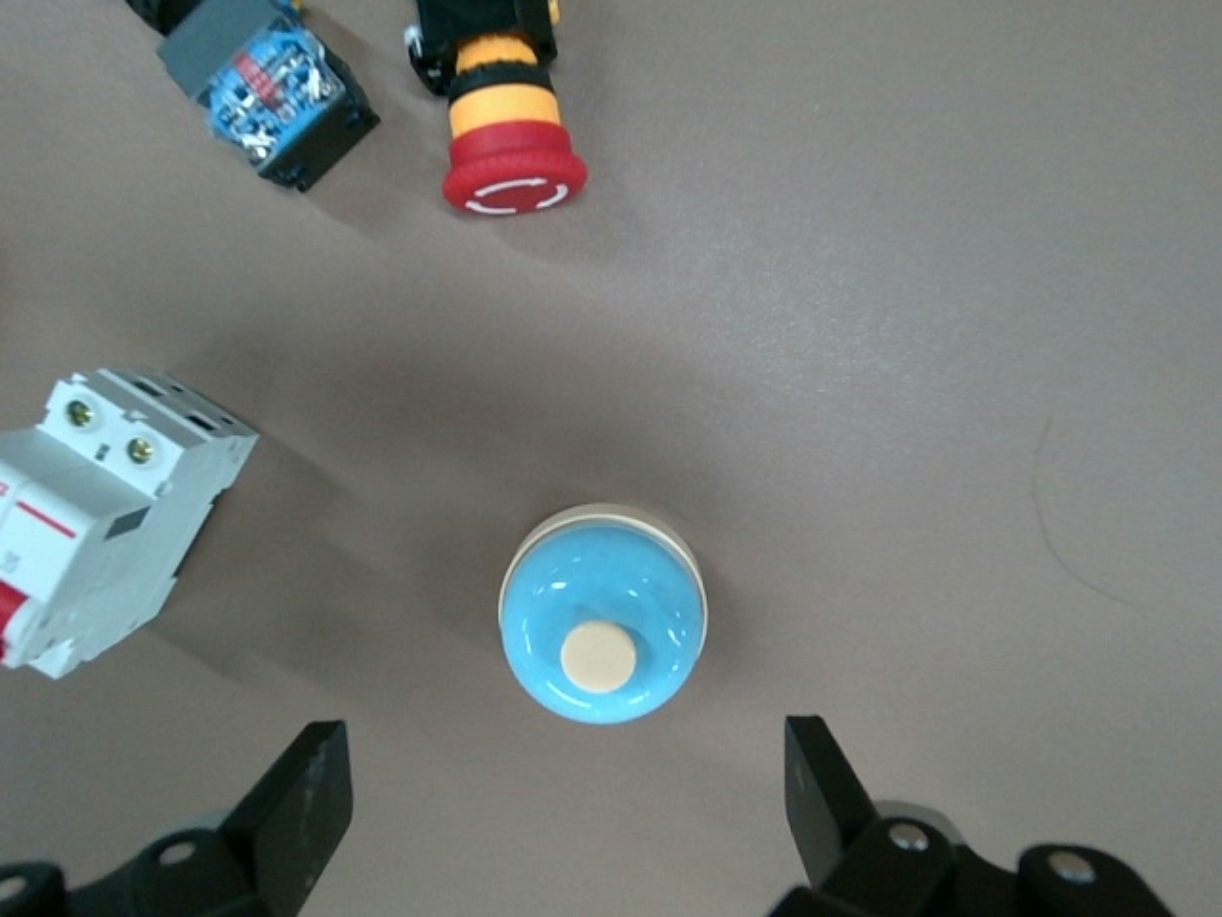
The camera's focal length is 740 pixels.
[request] In a pixel editor, which arrow, left or right, would you hold to drag a marker placed on the red-capped push button @ <510, 167> over to the white circuit breaker @ <111, 486>?
[reply] left
[request] If a hook dragged the white circuit breaker @ <111, 486> horizontally until it reached the nearer side edge of the picture, would it move left or right?
[reply] left
[request] If paint floods the photo upward from the bottom, does the white circuit breaker @ <111, 486> stay clear of it longer than the red-capped push button @ <510, 167>?
[reply] no
